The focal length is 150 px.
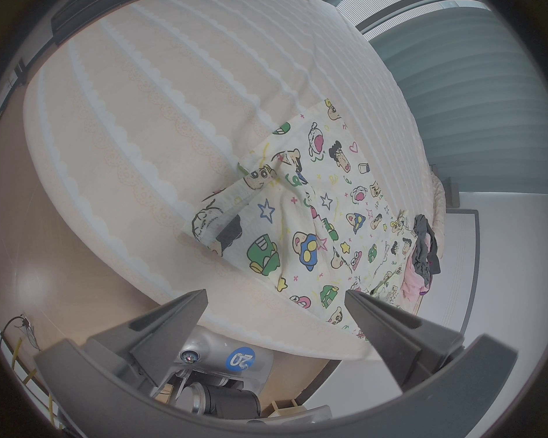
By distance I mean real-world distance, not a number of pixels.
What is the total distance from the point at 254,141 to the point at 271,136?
0.025 metres

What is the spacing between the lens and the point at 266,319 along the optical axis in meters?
0.188

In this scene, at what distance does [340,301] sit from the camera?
0.257m

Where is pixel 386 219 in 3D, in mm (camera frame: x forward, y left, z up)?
(345, -299, 0)

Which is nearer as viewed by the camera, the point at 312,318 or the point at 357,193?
the point at 312,318

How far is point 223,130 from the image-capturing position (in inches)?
6.08

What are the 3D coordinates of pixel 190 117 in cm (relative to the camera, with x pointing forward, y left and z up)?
(13.6, 9.3, 11.4)

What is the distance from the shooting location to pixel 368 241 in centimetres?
29.7

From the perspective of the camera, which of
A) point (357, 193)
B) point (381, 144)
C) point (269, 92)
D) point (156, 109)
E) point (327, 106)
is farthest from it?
point (381, 144)

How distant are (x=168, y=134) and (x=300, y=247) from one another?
0.198 meters

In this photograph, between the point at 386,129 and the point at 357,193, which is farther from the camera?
the point at 386,129

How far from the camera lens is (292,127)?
19.9cm

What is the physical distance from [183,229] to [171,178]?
54 millimetres

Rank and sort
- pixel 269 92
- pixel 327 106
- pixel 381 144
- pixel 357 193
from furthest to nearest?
pixel 381 144 → pixel 357 193 → pixel 327 106 → pixel 269 92

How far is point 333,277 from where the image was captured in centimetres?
22.6

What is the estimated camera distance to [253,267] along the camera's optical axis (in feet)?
0.528

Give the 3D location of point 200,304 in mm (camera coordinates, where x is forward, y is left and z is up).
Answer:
(80, 46, -53)

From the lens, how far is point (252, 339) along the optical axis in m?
0.187

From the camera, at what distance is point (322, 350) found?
0.852ft

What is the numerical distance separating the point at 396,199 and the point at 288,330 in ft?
1.559

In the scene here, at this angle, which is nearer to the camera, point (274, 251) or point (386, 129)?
point (274, 251)

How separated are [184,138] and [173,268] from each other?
13.7 centimetres

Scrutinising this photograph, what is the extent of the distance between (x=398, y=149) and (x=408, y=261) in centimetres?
44.7
